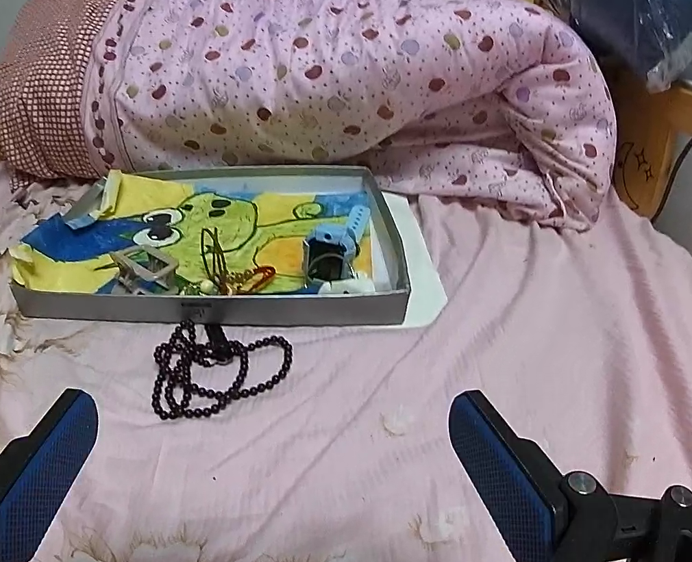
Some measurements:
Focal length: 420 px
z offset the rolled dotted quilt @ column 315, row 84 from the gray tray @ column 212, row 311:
11.1 cm
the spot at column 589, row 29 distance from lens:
43.9 cm
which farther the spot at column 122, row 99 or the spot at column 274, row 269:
the spot at column 122, row 99
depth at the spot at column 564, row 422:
24.2 cm
